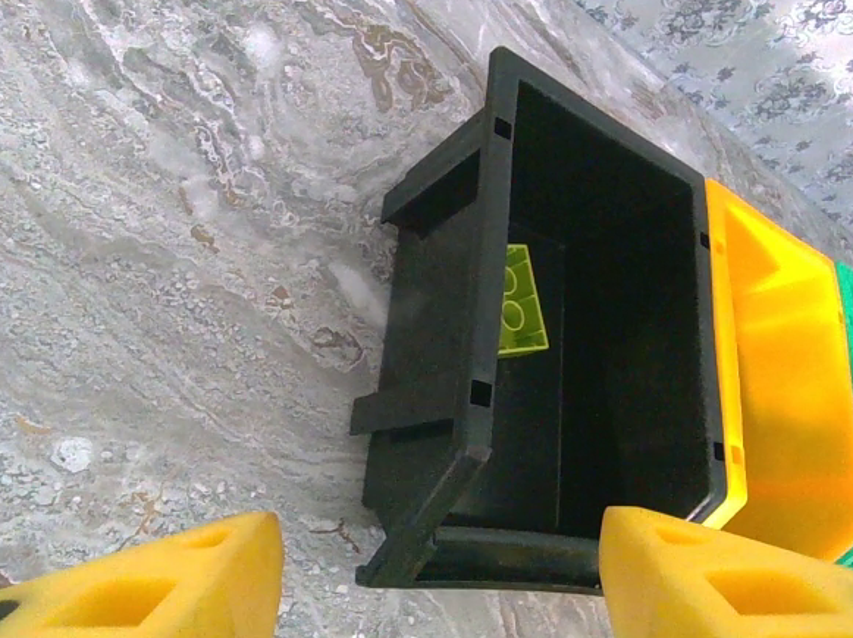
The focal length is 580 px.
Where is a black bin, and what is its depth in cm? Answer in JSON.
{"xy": [529, 471], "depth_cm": 25.8}
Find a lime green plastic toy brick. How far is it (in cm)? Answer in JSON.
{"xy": [521, 317], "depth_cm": 24.6}
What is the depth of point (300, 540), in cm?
20.1
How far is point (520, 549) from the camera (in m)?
0.19
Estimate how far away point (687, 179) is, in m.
0.25
